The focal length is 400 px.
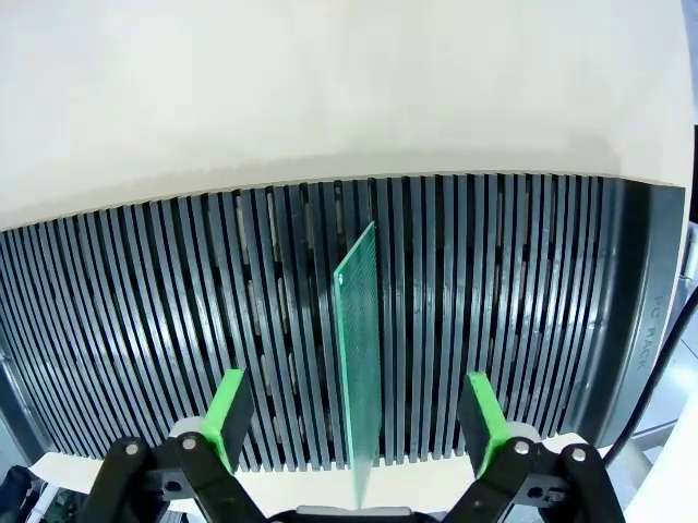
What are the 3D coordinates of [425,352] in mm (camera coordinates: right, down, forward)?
(42, 44, 206)

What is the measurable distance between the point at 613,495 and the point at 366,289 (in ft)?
0.423

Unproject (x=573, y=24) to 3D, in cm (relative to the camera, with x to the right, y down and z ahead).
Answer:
(13.2, -14.6, 16.9)

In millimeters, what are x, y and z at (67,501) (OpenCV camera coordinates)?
(-1517, 1237, 1431)

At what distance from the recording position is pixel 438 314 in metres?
0.203

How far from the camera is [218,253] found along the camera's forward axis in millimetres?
185

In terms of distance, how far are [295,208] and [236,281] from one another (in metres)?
0.048

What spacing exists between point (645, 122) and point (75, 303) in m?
0.374

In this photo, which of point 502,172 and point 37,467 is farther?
point 37,467

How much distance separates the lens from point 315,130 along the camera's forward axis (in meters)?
0.188

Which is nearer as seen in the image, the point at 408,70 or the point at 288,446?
the point at 408,70

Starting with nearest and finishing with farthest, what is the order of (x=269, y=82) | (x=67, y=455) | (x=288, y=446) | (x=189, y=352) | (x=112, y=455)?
(x=112, y=455) → (x=269, y=82) → (x=189, y=352) → (x=288, y=446) → (x=67, y=455)

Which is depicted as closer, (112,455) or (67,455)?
(112,455)

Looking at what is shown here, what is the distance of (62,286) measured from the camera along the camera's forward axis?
0.186 m

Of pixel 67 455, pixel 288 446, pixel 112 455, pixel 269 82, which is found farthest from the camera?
pixel 67 455

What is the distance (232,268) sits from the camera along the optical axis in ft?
0.615

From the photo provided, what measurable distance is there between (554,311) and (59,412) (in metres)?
0.341

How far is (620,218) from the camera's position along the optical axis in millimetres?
183

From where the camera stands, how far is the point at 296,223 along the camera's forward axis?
18.1 cm

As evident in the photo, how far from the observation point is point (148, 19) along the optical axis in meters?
0.161

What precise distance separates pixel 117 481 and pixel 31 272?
0.186 meters

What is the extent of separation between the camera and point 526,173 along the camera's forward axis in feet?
0.596

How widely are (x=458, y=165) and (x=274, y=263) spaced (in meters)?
0.109
